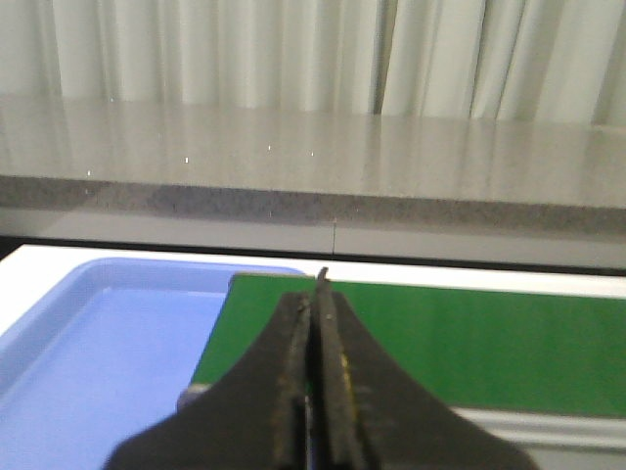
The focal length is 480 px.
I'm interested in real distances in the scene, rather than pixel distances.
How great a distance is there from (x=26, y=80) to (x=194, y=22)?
43.2 centimetres

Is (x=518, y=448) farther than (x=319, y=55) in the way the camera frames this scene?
No

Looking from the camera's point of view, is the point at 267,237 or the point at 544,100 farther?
the point at 544,100

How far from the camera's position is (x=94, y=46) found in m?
1.12

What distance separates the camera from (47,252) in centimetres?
63.0

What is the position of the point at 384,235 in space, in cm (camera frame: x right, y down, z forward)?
(9.3, 2.9, 63.0)

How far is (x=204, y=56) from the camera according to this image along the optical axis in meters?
1.13

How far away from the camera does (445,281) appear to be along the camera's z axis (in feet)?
1.97

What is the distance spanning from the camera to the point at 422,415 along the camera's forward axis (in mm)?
68

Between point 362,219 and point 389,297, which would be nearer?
point 389,297

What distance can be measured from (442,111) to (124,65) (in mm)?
753

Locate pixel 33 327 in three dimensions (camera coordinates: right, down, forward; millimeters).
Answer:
(-250, 102, 431)

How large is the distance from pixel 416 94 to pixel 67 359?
3.224 ft

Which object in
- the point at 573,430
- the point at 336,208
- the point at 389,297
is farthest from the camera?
the point at 336,208

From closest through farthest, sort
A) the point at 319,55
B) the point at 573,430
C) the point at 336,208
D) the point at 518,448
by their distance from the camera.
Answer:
the point at 518,448 → the point at 573,430 → the point at 336,208 → the point at 319,55

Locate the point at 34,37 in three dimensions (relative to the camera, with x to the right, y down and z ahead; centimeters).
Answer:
(-64.6, -40.6, 111.8)

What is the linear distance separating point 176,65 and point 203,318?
2.650 feet

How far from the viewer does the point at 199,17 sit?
1.09 meters

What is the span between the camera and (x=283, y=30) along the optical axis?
1.13 meters

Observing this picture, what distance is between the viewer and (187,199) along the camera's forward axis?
618 millimetres

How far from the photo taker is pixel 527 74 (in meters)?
1.14

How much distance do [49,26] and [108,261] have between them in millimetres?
834

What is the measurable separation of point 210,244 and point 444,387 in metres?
0.41
